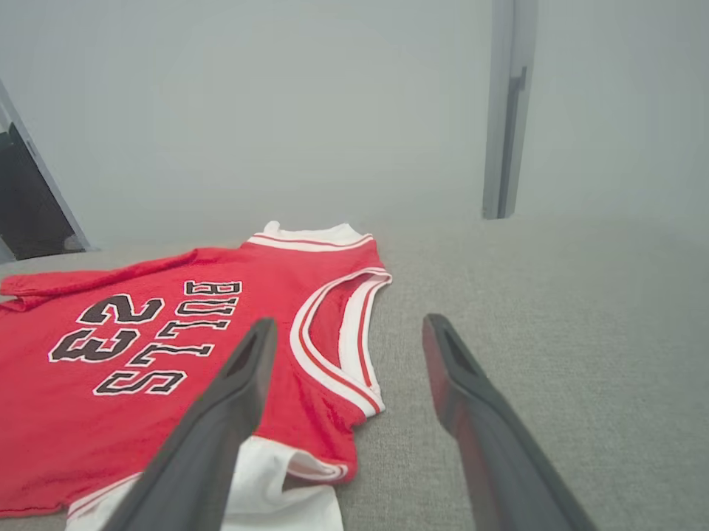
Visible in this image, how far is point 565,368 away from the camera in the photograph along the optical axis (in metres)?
0.241

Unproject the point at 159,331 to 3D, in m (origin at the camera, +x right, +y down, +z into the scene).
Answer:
(-0.171, 0.058, 0.312)

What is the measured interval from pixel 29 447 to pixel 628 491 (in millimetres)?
360

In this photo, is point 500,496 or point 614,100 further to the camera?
point 614,100

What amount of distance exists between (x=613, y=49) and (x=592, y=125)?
4.66 inches

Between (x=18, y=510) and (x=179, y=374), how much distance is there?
117 mm

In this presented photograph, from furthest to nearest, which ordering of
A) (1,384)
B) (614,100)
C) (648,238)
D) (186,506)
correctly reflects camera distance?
(614,100) > (648,238) > (1,384) > (186,506)

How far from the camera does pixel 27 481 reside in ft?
0.658

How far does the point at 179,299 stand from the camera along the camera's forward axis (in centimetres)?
35.7

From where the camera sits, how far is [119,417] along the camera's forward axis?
237 millimetres

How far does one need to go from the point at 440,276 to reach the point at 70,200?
37.70 inches

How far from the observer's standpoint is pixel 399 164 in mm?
747

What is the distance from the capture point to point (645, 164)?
2.265 ft

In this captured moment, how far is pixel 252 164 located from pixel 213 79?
0.167 metres

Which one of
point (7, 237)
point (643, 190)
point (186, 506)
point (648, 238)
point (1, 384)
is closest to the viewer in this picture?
point (186, 506)

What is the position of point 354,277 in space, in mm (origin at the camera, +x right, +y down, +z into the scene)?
(0, 12, 350)

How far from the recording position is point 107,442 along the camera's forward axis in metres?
0.216

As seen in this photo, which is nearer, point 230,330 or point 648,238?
point 230,330

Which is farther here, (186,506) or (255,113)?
(255,113)

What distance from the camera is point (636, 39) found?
1.956 ft

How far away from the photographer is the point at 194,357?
27.9 cm

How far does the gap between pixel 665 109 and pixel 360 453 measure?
78.2cm

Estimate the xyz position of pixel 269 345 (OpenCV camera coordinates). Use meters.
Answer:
(-0.023, 0.022, 0.097)
